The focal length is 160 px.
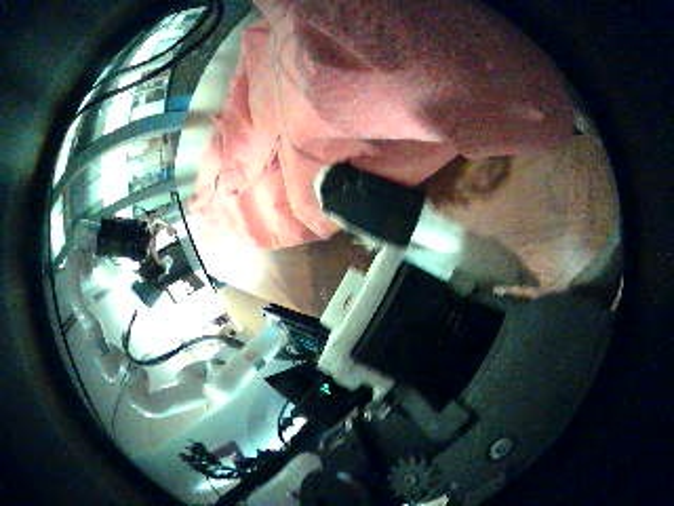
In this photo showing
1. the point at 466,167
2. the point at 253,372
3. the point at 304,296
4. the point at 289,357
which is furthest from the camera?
the point at 289,357

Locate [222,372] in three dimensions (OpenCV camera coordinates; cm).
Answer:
(-33.1, 37.5, 34.0)

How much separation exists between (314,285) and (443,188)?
0.615ft

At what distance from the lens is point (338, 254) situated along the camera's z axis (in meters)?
0.172

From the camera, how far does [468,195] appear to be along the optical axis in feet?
0.271

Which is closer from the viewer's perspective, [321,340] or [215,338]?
[321,340]

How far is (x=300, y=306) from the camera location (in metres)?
0.270

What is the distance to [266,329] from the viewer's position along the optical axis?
1.634 ft

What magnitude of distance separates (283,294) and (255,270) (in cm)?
8.4

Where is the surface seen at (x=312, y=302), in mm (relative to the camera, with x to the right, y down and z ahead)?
(-29, 84, 241)

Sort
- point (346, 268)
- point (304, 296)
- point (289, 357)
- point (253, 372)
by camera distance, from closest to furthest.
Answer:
point (346, 268) → point (304, 296) → point (253, 372) → point (289, 357)

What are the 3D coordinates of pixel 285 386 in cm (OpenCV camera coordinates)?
(-15.1, 45.8, 40.9)

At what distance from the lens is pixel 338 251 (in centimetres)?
17.1

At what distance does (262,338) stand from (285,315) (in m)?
0.118

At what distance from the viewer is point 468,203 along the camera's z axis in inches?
3.33

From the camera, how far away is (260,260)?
282mm

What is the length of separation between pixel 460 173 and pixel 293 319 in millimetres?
499

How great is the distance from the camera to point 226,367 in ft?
1.170

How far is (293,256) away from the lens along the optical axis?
0.218 meters

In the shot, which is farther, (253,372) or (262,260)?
(253,372)

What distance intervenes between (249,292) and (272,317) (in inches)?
6.48

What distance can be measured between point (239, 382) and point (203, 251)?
55.1 centimetres

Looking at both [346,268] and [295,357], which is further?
[295,357]
